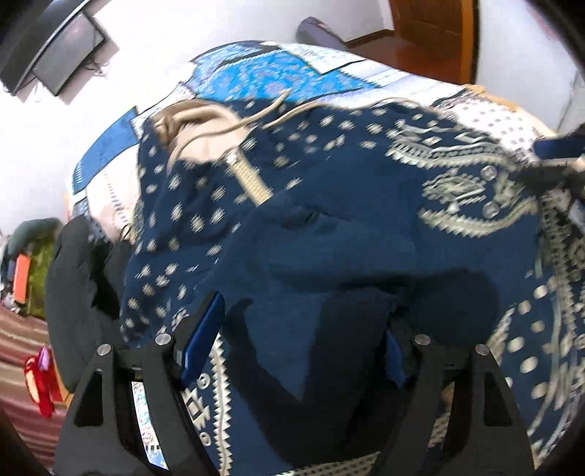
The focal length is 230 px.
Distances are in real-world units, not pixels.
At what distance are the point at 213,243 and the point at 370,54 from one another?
1.75 m

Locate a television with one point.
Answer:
(70, 48)

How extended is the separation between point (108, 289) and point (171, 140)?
0.24 m

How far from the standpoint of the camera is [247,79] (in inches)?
13.05

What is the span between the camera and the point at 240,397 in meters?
0.11

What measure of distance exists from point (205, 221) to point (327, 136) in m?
0.13

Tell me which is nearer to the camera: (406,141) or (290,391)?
(290,391)

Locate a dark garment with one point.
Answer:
[73, 278]

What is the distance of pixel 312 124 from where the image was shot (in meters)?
0.20

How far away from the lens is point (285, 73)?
0.34 metres

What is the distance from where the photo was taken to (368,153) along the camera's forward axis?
0.576 feet

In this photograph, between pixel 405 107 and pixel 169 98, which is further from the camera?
pixel 169 98

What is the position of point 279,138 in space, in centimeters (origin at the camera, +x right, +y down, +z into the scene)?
(-1.2, -8.9, 19.2)

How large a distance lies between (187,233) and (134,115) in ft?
1.74

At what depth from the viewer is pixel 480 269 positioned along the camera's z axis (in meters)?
0.10

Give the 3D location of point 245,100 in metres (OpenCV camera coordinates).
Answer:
(-0.062, -0.177, 0.253)

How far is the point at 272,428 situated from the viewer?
8.9cm

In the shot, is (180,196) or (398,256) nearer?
(398,256)

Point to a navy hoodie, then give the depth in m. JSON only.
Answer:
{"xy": [347, 190], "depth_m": 0.153}

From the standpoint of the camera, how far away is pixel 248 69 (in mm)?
338
